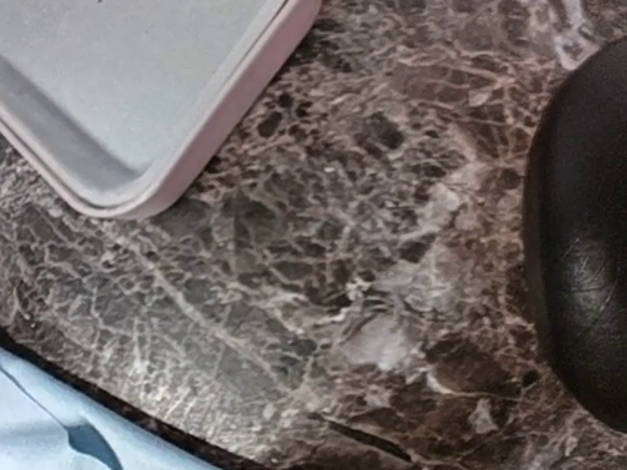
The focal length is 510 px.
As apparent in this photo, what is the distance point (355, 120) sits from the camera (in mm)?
95

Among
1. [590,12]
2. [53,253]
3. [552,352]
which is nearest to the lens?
[552,352]

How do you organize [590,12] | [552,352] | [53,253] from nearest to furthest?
1. [552,352]
2. [590,12]
3. [53,253]

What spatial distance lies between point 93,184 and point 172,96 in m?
0.02

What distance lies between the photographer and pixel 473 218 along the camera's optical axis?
0.09m

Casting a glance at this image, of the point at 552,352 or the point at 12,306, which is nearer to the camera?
the point at 552,352

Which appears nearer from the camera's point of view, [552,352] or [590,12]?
[552,352]

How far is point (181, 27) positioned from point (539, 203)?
0.08 meters

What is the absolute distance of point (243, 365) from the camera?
97 mm

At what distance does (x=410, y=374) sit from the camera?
9.1 centimetres

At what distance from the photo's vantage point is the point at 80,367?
0.10m

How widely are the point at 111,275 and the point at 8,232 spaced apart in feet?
0.11

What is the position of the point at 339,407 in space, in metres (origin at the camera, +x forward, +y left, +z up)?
(0.093, -0.005, -0.033)

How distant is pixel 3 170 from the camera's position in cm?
11.2

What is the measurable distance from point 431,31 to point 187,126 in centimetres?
5.0

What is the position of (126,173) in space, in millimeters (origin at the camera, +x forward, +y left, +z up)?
(99, 38, 13)

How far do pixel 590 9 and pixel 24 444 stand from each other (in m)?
0.16

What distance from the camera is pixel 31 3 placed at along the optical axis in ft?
0.36

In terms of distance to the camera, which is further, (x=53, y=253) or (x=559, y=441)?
(x=53, y=253)

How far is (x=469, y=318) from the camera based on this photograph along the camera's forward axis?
0.294 ft

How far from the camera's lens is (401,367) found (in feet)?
0.30

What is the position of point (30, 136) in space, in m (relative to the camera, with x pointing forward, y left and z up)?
(0.094, 0.059, 0.021)
